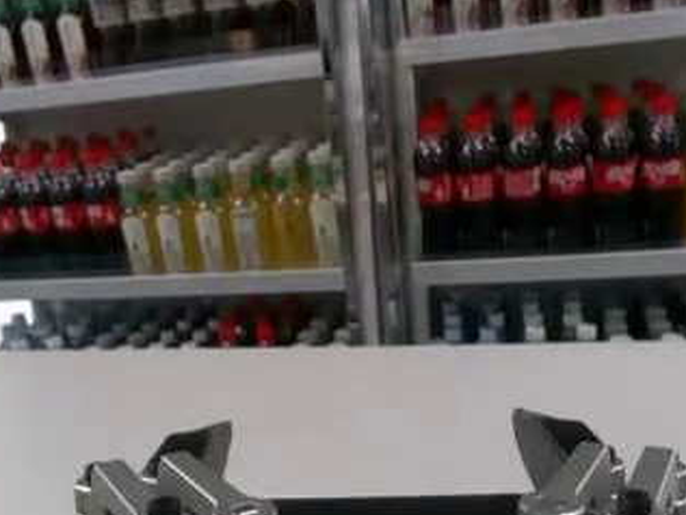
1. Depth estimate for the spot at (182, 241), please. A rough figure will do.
129 centimeters
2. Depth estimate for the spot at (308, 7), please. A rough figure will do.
119 centimeters
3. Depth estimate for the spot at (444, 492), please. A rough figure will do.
45 centimeters
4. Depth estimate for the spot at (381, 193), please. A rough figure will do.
110 centimeters
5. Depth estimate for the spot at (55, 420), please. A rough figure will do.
60 centimeters
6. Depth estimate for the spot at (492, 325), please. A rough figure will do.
127 centimeters
